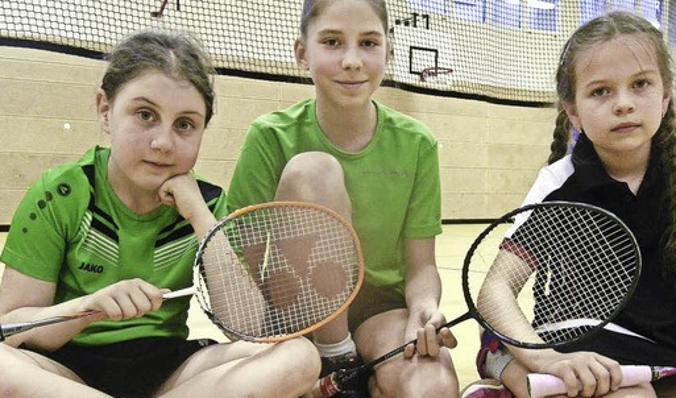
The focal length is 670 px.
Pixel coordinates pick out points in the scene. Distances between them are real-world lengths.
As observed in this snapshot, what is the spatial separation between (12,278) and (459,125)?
26.5 feet

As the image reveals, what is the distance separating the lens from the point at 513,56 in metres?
8.13

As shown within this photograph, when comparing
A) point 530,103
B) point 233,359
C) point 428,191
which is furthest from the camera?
point 530,103

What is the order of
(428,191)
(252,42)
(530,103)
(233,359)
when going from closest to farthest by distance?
(233,359) < (428,191) < (252,42) < (530,103)

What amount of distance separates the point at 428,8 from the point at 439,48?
465mm

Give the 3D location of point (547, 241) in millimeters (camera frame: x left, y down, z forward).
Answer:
(-467, 96, 1496)

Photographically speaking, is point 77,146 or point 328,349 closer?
point 328,349

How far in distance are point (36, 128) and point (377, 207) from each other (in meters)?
5.99

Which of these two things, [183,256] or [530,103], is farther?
[530,103]

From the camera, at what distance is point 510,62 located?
8105 millimetres

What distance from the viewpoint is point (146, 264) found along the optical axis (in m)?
1.48

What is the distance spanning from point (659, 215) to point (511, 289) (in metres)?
0.37

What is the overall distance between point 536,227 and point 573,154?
22 centimetres

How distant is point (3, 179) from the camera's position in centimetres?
676

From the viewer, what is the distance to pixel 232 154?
7596 mm

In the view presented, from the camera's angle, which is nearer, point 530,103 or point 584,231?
point 584,231

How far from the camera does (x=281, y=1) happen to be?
667 centimetres

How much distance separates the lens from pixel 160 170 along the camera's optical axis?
1.45 meters

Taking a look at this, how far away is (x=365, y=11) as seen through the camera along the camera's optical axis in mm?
1719

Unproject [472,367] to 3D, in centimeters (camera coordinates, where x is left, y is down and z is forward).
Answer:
(-41, 52, 206)

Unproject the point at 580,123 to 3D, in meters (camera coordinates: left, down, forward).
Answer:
(-0.56, -0.17, 1.55)

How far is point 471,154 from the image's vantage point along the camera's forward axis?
30.1 ft

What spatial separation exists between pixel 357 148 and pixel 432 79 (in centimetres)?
648
